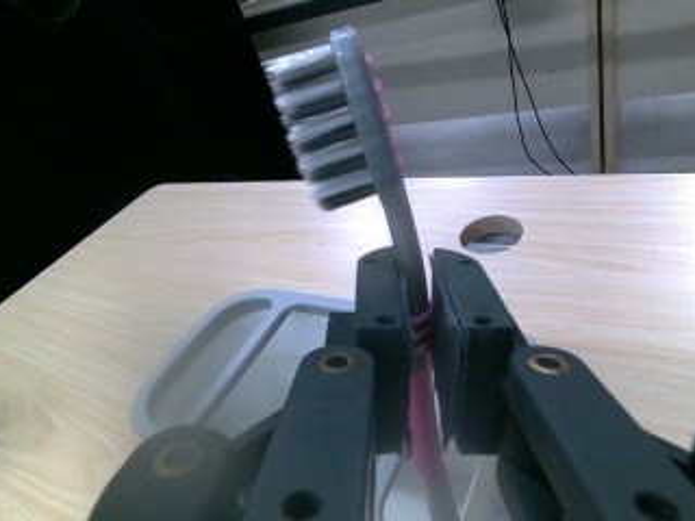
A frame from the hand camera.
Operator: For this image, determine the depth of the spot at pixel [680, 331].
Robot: 24.8 centimeters
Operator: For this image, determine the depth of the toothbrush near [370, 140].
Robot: 8.3 centimeters
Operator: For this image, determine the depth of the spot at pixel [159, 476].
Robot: 5.3 centimeters
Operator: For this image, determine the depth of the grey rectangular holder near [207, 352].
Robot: 21.2 centimeters
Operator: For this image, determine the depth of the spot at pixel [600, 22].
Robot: 111.7 centimeters
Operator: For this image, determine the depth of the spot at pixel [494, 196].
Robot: 40.5 centimeters
